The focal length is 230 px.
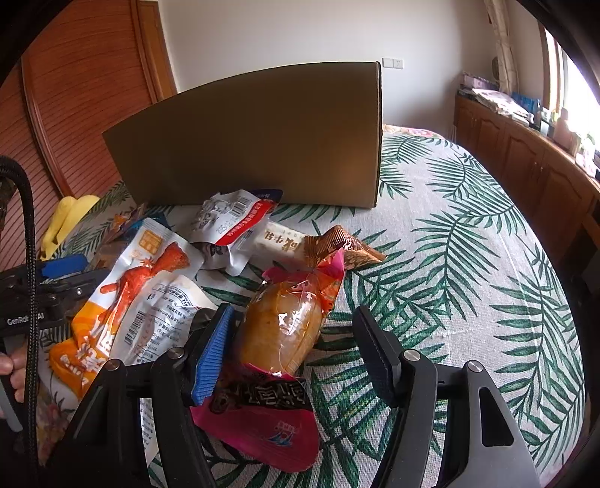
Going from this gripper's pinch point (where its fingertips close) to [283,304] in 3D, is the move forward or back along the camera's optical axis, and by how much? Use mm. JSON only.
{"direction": "back", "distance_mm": 29}

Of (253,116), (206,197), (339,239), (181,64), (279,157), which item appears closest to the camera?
(339,239)

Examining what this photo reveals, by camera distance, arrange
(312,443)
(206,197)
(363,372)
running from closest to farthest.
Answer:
(312,443)
(363,372)
(206,197)

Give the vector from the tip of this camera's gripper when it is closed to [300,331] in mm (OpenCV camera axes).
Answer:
(2, 0, -31)

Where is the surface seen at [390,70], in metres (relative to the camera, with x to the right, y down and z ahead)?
(0.771, -1.411, 1.309)

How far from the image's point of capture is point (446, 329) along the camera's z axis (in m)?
0.11

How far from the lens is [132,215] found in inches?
8.38

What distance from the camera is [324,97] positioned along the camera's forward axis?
0.418 ft

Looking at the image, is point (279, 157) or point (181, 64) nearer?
point (279, 157)

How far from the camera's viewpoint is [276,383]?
0.09 meters

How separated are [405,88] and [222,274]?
2.05 metres

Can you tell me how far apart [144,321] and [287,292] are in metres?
0.09

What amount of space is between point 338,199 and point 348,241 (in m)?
0.07

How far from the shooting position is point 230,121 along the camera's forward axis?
0.15 meters

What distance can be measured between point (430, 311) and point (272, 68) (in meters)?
0.18

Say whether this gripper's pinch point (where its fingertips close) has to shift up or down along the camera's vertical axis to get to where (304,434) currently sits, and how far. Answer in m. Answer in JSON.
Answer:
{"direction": "down", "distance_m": 0.046}

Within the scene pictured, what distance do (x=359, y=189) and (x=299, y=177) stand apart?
49mm

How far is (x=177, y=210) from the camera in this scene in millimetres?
235

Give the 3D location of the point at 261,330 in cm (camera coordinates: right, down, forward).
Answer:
(-1.4, 3.5, 9.3)

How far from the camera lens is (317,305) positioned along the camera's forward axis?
0.356ft

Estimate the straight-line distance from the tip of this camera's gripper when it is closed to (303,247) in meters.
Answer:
0.04

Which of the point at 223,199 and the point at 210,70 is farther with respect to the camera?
the point at 210,70

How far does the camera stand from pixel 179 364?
0.07m

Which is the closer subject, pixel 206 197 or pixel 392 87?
pixel 206 197

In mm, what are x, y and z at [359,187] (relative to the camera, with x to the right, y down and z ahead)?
(53, -49, 175)

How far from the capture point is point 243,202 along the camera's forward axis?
173mm

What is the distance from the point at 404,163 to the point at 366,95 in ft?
0.49
